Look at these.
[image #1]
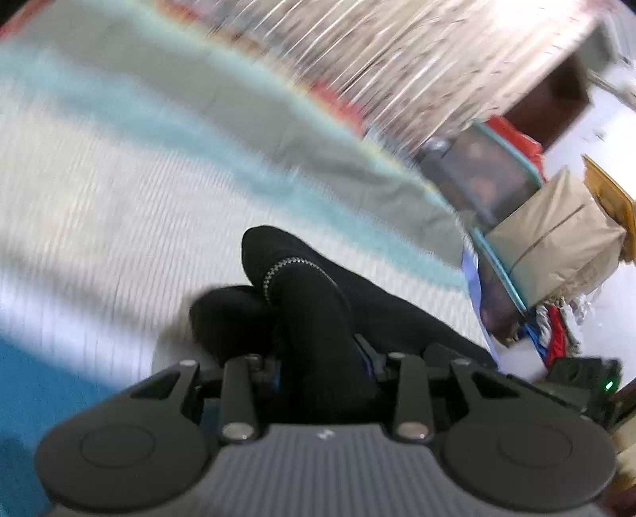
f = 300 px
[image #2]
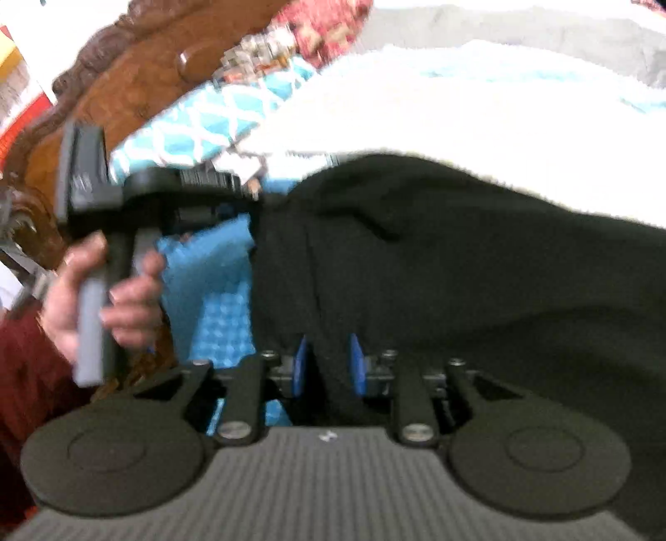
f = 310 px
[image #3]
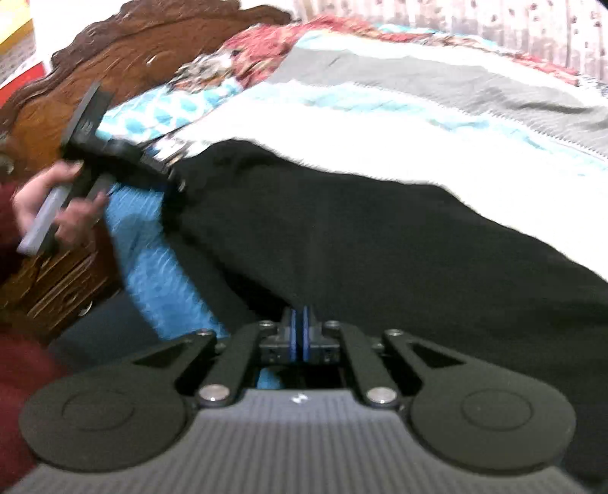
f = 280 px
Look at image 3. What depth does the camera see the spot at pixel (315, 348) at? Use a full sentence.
The range from the camera to the spot at pixel (315, 348) is 4 inches.
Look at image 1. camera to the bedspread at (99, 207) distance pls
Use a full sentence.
The z-distance from the camera to the bedspread at (99, 207) is 9 inches.
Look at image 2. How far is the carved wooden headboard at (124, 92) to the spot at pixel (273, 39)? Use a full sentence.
The distance from the carved wooden headboard at (124, 92) to the spot at pixel (273, 39) is 18 inches.
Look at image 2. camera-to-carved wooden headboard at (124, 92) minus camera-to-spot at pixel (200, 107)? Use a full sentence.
The range offset of the carved wooden headboard at (124, 92) beyond the spot at pixel (200, 107) is 4 inches.
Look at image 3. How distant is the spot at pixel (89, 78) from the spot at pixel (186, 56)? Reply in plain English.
Straight-line distance, the spot at pixel (186, 56) to the spot at pixel (89, 78): 15 inches.
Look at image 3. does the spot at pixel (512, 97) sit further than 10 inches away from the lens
yes
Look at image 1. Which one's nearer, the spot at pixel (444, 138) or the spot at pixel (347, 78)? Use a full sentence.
Between the spot at pixel (444, 138) and the spot at pixel (347, 78), the lens is nearest to the spot at pixel (347, 78).
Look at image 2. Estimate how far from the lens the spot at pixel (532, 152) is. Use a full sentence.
The estimated depth of the spot at pixel (532, 152) from the camera is 9 inches.
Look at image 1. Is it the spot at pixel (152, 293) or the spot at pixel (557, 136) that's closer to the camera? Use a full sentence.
In the depth comparison of the spot at pixel (152, 293) and the spot at pixel (557, 136), the closer one is the spot at pixel (152, 293).
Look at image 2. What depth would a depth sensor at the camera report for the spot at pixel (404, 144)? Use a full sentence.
The camera depth at the spot at pixel (404, 144) is 11 inches.
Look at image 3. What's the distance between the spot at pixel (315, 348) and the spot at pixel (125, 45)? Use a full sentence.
A straight line from the spot at pixel (315, 348) to the spot at pixel (125, 45) would be 46 inches long.
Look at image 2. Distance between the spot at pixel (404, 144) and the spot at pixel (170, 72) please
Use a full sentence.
In the real scene, the spot at pixel (404, 144) and the spot at pixel (170, 72) are separated by 33 inches, point to point.
